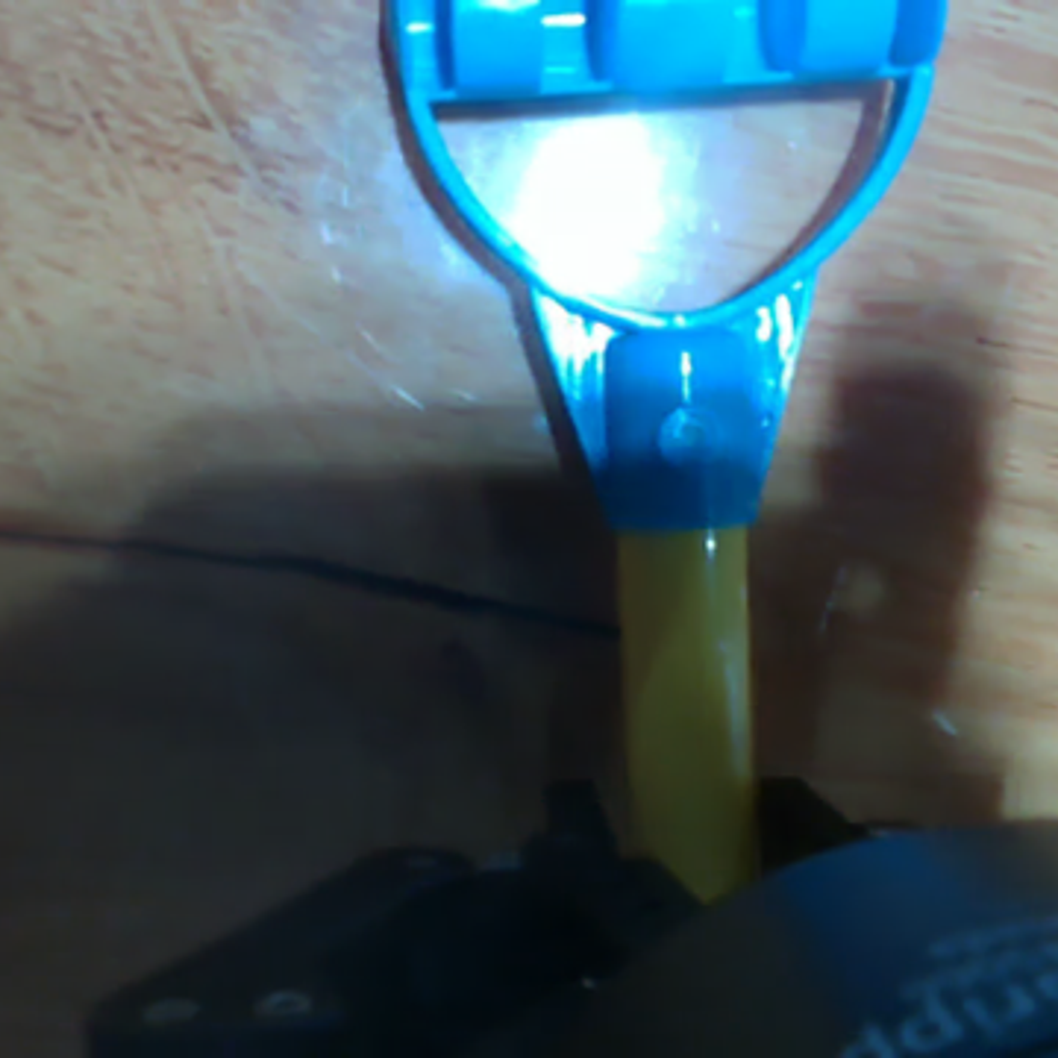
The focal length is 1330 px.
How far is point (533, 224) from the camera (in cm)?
20.7
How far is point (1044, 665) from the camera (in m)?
0.22
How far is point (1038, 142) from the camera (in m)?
0.21
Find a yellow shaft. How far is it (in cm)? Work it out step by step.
Position in the image: (677, 568)
Edges: (628, 717), (751, 712)
Size in the image = √((751 − 628)² + (717 − 712)²) = 123 px
Actual size ≈ 1.7 cm
Distance from the camera = focal length × actual size ÷ size in the image = 1330 × 1.7 ÷ 123 = 18.4 cm
